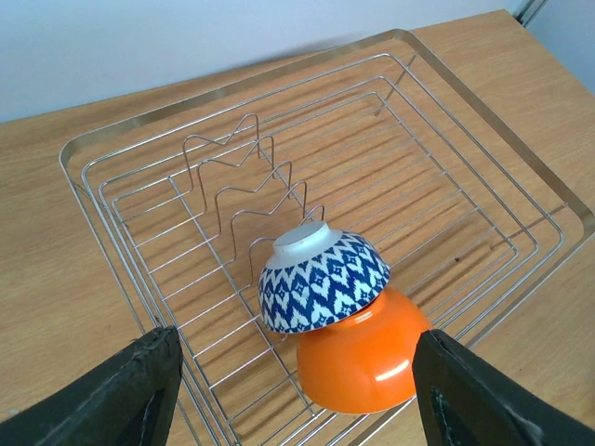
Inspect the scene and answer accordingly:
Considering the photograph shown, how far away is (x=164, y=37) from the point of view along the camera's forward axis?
0.416m

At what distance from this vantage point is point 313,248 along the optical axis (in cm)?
28.0

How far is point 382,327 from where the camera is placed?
257mm

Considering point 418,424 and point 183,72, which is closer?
point 418,424

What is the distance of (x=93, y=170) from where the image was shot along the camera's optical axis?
407 mm

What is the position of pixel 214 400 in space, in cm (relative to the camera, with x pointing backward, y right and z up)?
(-32.5, -7.2, -16.2)

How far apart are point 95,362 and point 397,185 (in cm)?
38.5

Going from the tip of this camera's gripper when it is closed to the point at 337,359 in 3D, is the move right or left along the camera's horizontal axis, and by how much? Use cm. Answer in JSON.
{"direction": "right", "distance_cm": 2.9}

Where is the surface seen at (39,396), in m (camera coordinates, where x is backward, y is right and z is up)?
(-0.307, -0.217, -0.150)

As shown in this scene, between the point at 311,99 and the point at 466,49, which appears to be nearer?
the point at 311,99

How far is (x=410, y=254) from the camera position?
1.397 ft

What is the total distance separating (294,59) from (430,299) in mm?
386

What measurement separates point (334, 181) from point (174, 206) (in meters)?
0.193

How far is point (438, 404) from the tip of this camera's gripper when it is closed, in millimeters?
36

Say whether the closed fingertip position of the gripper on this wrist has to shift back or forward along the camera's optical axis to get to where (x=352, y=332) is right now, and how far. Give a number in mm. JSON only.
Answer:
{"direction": "forward", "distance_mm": 162}

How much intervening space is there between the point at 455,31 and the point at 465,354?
2.350ft

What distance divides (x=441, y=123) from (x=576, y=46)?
15.13 inches

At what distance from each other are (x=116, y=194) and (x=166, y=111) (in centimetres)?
11.6

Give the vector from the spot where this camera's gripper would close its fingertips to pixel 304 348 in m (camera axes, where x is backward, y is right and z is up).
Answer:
(-0.185, 0.007, -0.066)

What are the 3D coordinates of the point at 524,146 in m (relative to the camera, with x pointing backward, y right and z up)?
(-0.391, 0.250, 0.080)

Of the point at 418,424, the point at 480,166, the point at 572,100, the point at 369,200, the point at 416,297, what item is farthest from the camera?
the point at 572,100

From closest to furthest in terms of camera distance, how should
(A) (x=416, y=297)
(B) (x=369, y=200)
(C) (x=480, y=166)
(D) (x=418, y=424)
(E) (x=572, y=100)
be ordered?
(D) (x=418, y=424)
(A) (x=416, y=297)
(B) (x=369, y=200)
(C) (x=480, y=166)
(E) (x=572, y=100)

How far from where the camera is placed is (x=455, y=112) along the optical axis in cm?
54.8

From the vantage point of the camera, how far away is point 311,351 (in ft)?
0.896

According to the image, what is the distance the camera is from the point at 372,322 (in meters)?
0.259

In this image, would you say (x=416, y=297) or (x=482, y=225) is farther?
(x=482, y=225)

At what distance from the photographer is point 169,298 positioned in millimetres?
360
